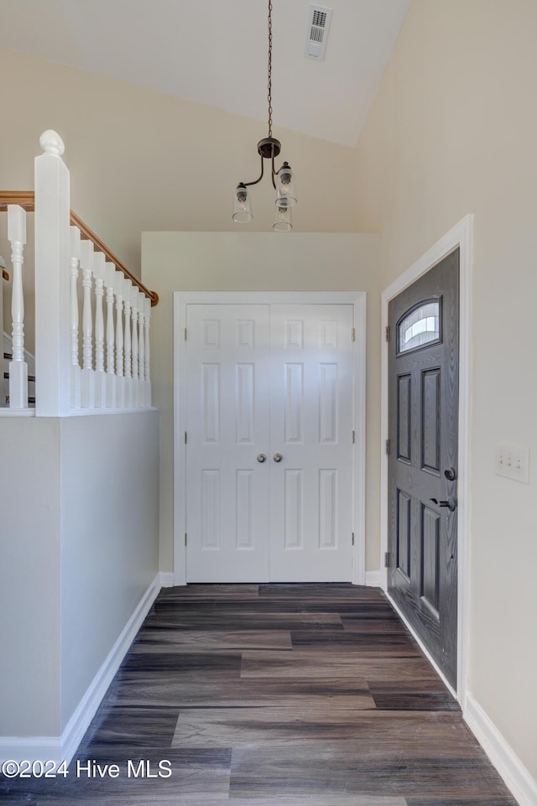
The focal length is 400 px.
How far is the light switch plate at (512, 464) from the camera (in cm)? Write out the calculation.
Opposite edges: (512, 445), (512, 480)
Real span ~ 11.9 cm
Apparent span = 480 - 445 = 35 px
Distance from the camera = focal length * real span / apparent span = 400 * 11.9 / 35 = 136.0 cm
